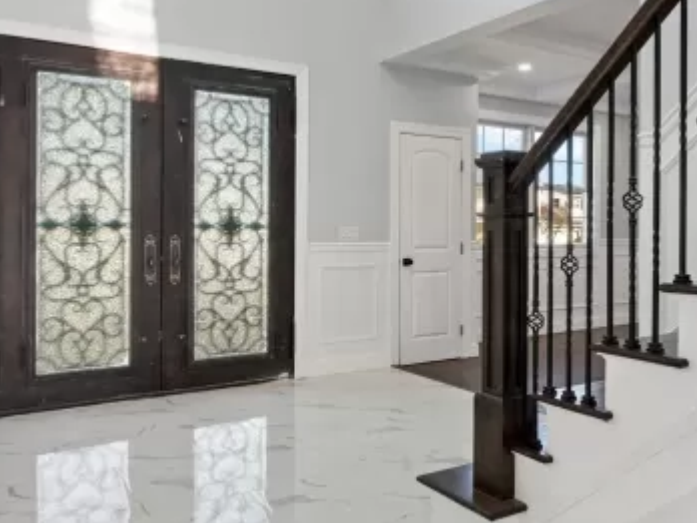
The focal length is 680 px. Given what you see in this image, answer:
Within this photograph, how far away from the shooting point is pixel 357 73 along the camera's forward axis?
17.6 feet

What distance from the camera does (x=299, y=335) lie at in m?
5.24

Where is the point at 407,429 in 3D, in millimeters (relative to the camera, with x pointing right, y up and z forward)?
(352, -944, 3887)

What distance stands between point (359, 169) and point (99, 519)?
3297 millimetres

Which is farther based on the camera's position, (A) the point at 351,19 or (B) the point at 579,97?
(A) the point at 351,19

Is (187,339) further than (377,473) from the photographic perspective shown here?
Yes

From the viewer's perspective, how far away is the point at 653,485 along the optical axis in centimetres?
181

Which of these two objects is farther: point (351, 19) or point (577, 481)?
point (351, 19)

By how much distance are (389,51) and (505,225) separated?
11.3 feet

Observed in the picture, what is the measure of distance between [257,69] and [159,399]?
2.39 meters

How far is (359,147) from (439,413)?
225 cm

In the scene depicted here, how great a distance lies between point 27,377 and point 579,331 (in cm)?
508

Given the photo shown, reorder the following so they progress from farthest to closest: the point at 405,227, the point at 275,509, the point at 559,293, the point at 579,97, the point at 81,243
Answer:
1. the point at 559,293
2. the point at 405,227
3. the point at 81,243
4. the point at 275,509
5. the point at 579,97

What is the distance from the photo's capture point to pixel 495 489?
232 centimetres

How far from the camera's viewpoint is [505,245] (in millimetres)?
2261

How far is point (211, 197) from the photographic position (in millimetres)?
4896

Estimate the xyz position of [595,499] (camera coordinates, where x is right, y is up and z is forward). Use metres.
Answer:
(0.74, -0.70, 1.98)

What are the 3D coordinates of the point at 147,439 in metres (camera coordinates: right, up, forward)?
(-1.04, -0.94, 3.80)

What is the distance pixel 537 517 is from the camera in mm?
2209

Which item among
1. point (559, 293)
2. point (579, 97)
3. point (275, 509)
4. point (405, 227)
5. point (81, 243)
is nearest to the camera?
point (579, 97)

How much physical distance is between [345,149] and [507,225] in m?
3.21

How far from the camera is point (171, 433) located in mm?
3904

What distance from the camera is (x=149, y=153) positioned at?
15.3ft
